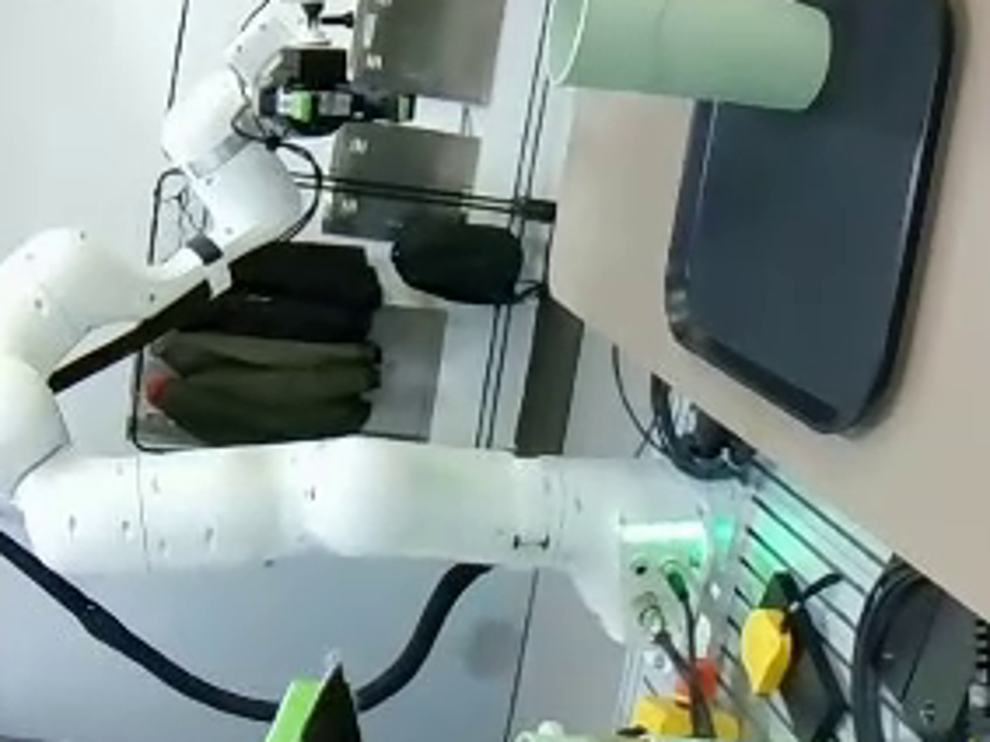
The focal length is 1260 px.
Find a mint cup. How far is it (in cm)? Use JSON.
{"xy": [641, 26], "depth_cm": 68.9}
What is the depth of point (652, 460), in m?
1.219
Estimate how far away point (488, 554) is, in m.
1.117
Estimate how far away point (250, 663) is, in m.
4.223
